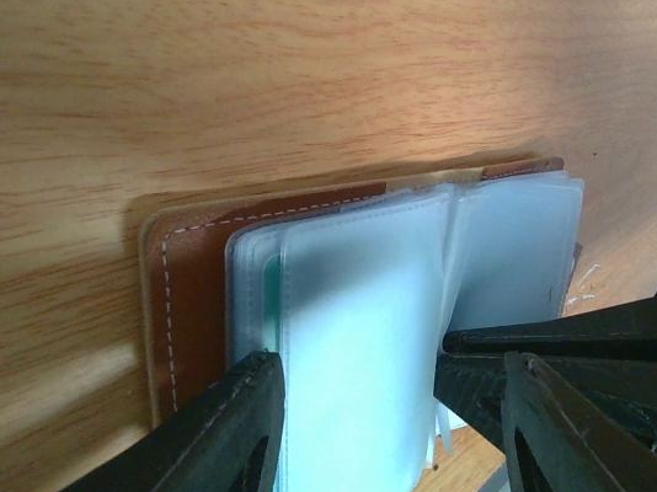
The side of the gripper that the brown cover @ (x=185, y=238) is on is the left.
